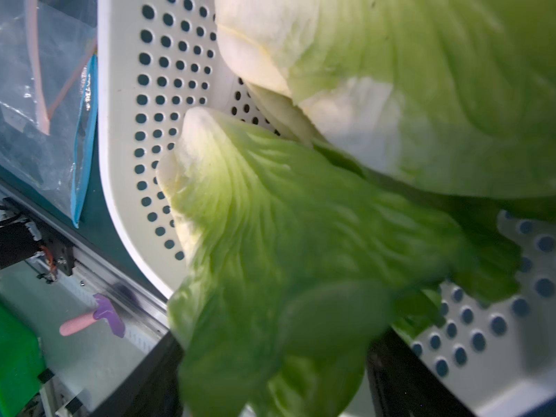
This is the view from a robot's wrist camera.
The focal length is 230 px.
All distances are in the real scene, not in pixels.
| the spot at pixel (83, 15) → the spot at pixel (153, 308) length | 34.5 cm |
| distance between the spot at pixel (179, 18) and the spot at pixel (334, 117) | 12.2 cm |
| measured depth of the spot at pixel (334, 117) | 7.8 cm |
